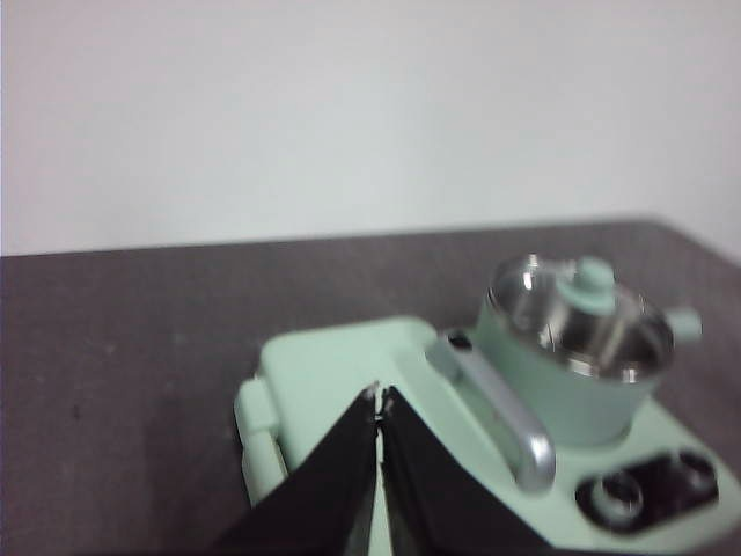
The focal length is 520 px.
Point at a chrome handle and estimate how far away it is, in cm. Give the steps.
Location: (454, 356)
Edges: (442, 332), (551, 484)
Apparent size = √((551 − 442)² + (484 − 332)²) = 187 px
True size ≈ 13.6 cm
Depth = focal length × true size / apparent size = 520 × 13.6 / 187 = 37.8 cm
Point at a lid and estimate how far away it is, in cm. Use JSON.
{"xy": [587, 304], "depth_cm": 42.6}
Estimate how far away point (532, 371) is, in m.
0.41
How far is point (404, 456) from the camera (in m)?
0.09
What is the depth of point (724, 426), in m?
0.57
